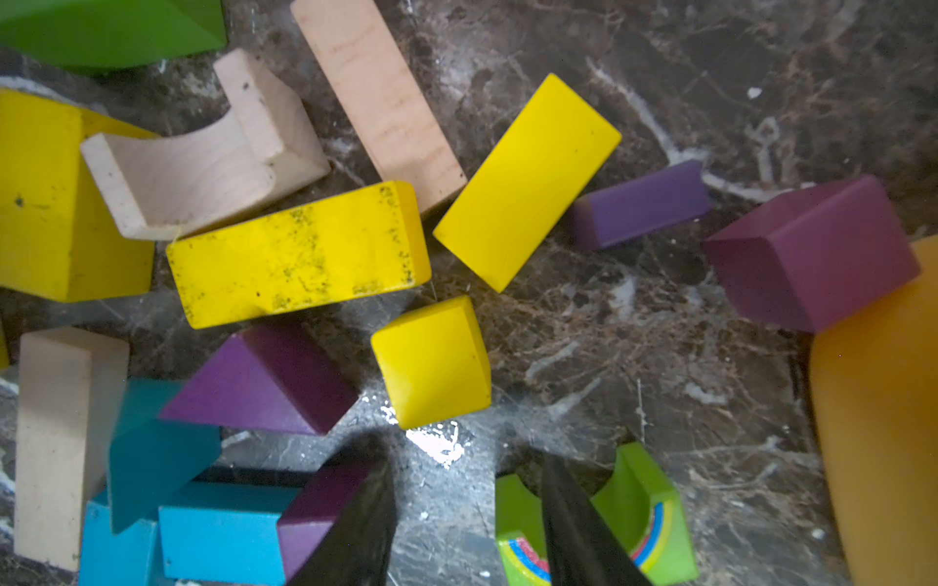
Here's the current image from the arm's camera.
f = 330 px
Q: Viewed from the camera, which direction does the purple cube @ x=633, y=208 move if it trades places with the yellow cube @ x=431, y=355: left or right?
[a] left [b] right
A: a
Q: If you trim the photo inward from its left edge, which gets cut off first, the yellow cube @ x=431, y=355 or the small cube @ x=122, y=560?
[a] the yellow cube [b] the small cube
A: b
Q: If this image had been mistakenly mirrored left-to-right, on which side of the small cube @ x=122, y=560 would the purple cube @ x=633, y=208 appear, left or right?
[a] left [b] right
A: a
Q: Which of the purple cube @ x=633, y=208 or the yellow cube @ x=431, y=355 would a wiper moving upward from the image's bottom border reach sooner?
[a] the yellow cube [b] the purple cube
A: a
